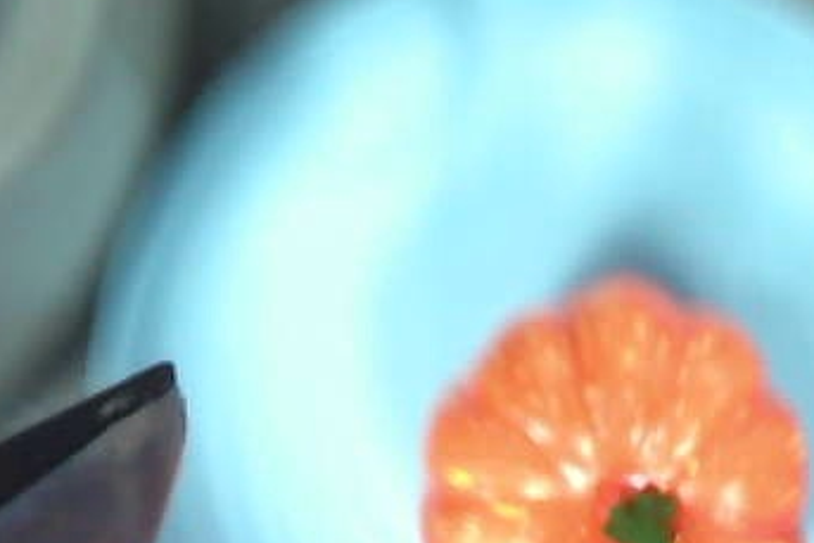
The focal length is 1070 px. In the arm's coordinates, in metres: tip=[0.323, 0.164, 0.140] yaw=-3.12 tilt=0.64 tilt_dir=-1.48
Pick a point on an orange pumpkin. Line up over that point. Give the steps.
Orange pumpkin: at (615, 503)
Spot straight below the gripper: (576, 420)
Gap right in the picture ≈ 0.008 m
Gap up in the picture ≈ -0.015 m
Picture right, in the arm's axes = (cos(yaw), sin(yaw)) = (cos(-3.12), sin(-3.12)) = (-1.000, -0.022)
Picture up, in the arm's axes = (-sin(yaw), cos(yaw)) = (0.022, -1.000)
Move = gap right × picture right + gap up × picture up = 0.008 × (-1.000, -0.022) + (-0.015) × (0.022, -1.000) = (-0.008, 0.015) m
New position = tip + move = (0.323, 0.164) + (-0.008, 0.015) = (0.315, 0.179) m
Length of the move = √((-0.008)² + 0.015²) = 0.017 m
Already lined up (within 0.02 m)? 0.017 < 0.02, so yes
